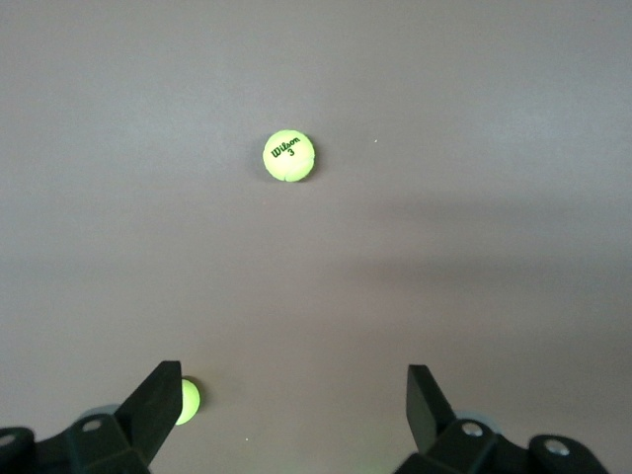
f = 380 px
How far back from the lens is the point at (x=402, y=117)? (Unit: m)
0.536 metres.

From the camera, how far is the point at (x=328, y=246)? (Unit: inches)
Around 22.7 inches.

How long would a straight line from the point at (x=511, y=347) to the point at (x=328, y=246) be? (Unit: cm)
I'd say 33.0 centimetres.

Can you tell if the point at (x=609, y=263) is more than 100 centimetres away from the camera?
no

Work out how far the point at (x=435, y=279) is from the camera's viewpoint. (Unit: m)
0.581 metres from the camera.

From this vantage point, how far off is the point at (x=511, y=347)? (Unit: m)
Looks like 0.598 metres.

